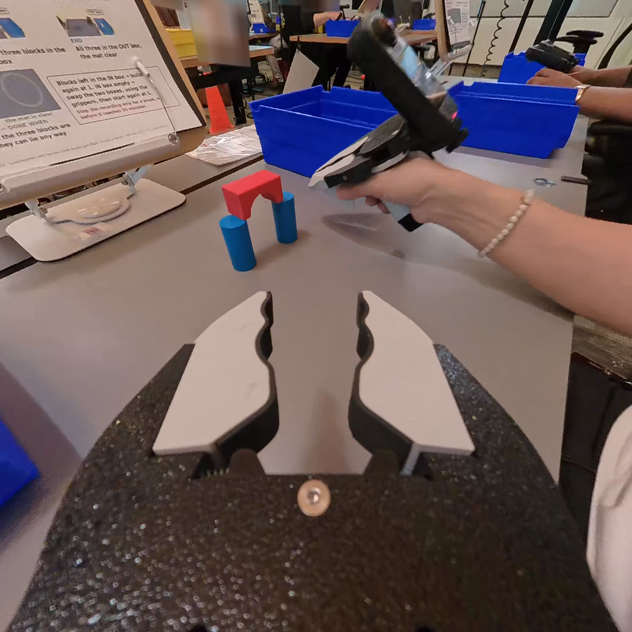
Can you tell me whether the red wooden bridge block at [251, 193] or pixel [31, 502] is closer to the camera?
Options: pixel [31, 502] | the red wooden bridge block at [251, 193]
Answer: pixel [31, 502]
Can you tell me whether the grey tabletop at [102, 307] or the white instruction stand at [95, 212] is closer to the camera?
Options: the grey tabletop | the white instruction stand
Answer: the grey tabletop
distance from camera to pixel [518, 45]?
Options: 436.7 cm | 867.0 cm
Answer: 436.7 cm
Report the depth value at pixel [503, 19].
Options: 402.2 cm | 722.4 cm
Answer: 402.2 cm
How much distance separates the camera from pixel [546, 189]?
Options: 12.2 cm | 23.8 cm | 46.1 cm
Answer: 46.1 cm
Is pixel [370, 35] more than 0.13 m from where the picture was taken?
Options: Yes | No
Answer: Yes
